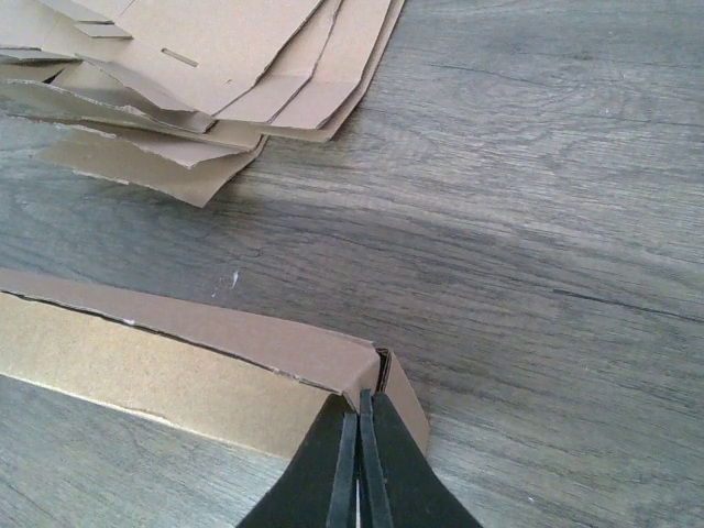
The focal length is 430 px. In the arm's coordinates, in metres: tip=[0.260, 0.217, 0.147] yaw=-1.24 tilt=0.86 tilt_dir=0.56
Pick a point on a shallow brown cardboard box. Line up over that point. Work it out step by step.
Shallow brown cardboard box: pixel (240, 378)
Going straight down, the gripper lands at: (357, 418)
Gap right in the picture ≈ -0.025 m
Gap up in the picture ≈ 0.007 m
Picture right, in the arm's axes = (cos(yaw), sin(yaw)) = (cos(-1.24), sin(-1.24)) = (0.325, -0.946)
Picture up, in the arm's axes = (-sin(yaw), cos(yaw)) = (0.946, 0.325)
Move = gap right × picture right + gap up × picture up = -0.025 × (0.325, -0.946) + 0.007 × (0.946, 0.325) = (-0.002, 0.026) m
Goal = tip + move = (0.260, 0.217) + (-0.002, 0.026) = (0.258, 0.243) m
Distance to move = √((-0.002)² + 0.026²) = 0.026 m
Lined up already (within 0.02 m)? 0.026 ≥ 0.02, so no
